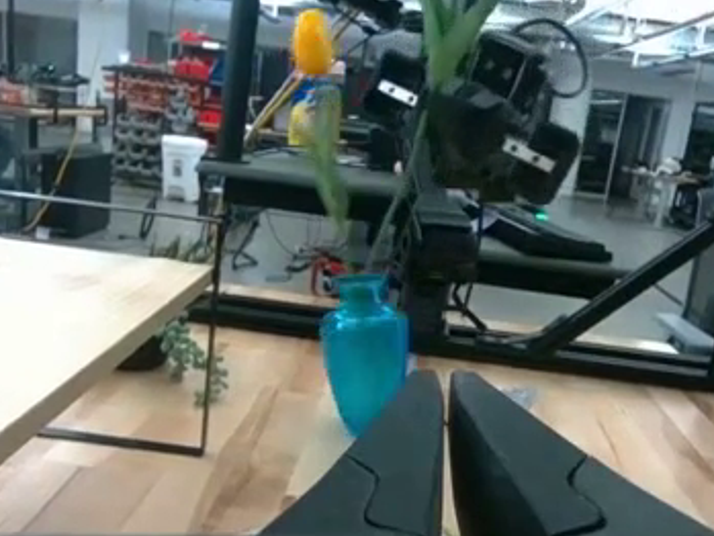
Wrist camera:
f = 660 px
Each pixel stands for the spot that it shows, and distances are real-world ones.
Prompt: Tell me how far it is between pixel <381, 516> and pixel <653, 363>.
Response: 76.1 centimeters.

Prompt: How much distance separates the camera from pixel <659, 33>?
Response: 384.7 centimeters.

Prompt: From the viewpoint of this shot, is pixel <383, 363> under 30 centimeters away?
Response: No.

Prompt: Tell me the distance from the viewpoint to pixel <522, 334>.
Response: 78.4 centimeters.

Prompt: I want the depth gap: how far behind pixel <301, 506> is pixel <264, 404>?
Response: 52.3 centimeters.

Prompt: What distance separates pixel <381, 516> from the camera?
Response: 6.0 centimeters.

